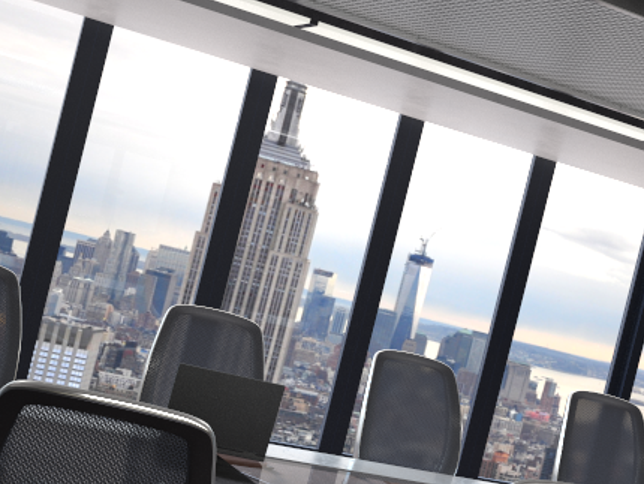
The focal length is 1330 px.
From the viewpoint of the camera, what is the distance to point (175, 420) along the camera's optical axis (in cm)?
236

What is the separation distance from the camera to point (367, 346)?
31.0 feet

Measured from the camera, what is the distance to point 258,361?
531 cm

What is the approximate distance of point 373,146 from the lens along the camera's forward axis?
9328 millimetres

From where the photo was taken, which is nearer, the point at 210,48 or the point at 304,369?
the point at 210,48

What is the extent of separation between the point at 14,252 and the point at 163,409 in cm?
630

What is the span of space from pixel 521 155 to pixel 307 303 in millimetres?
1984

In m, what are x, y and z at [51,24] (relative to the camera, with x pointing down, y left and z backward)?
(-1.35, 1.68, -8.41)

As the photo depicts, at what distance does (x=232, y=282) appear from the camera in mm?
9015

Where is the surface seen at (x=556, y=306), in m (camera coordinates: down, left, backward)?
(0.49, -1.78, -10.03)

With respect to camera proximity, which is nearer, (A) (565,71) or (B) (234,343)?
(A) (565,71)

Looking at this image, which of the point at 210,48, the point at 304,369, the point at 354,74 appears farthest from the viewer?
the point at 304,369

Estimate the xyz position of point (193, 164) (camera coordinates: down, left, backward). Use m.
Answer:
(-0.51, 0.84, -8.84)

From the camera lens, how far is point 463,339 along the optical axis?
32.0 ft

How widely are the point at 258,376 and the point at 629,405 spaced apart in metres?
1.94

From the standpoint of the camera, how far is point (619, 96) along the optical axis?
4862 millimetres

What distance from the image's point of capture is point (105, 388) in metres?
8.74

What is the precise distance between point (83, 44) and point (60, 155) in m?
0.71

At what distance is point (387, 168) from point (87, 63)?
222 centimetres

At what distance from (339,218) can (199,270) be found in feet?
3.49

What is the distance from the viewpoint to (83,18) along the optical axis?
8.47 meters

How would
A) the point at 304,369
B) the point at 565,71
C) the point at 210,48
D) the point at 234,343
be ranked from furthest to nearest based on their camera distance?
the point at 304,369 → the point at 210,48 → the point at 234,343 → the point at 565,71

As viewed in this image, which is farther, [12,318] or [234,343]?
[234,343]
